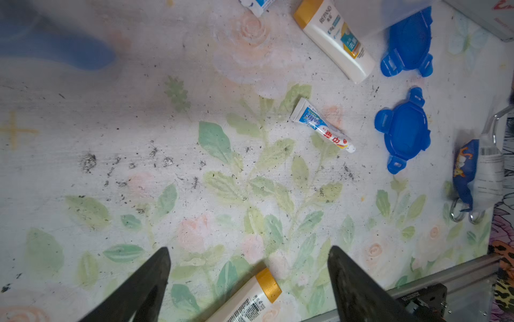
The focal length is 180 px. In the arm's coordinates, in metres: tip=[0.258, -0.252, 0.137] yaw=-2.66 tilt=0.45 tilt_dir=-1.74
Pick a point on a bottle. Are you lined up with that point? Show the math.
Bottle: pixel (318, 18)
Going straight down, the gripper lands at: (222, 188)
Offset right in the image ≈ 0.113 m
Offset up in the image ≈ 0.184 m
Image right, in the arm's axes = (cos(yaw), sin(yaw)) = (cos(-2.66), sin(-2.66)) = (-0.886, -0.463)
Image up, in the arm's axes = (-sin(yaw), cos(yaw)) = (0.463, -0.886)
Move = offset right × image right + offset up × image up = 0.113 × (-0.886, -0.463) + 0.184 × (0.463, -0.886) = (-0.015, -0.215) m
Target = tip + move = (0.258, -0.252) + (-0.015, -0.215) = (0.243, -0.467) m
Distance to move = √((-0.015)² + (-0.215)²) = 0.216 m
Lined up (within 0.02 m)? 0.216 ≥ 0.02, so no
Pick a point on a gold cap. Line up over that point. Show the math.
Gold cap: pixel (268, 284)
Going straight down, the gripper lands at: (222, 188)
Offset right in the image ≈ 0.052 m
Offset up in the image ≈ -0.115 m
Image right, in the arm's axes = (cos(yaw), sin(yaw)) = (cos(-2.66), sin(-2.66)) = (-0.886, -0.463)
Image up, in the arm's axes = (-sin(yaw), cos(yaw)) = (0.463, -0.886)
Move = offset right × image right + offset up × image up = 0.052 × (-0.886, -0.463) + (-0.115) × (0.463, -0.886) = (-0.099, 0.078) m
Target = tip + move = (0.258, -0.252) + (-0.099, 0.078) = (0.159, -0.174) m
Distance to move = √((-0.099)² + 0.078²) = 0.126 m
Lined up to begin with (within 0.02 m)? 0.126 ≥ 0.02, so no
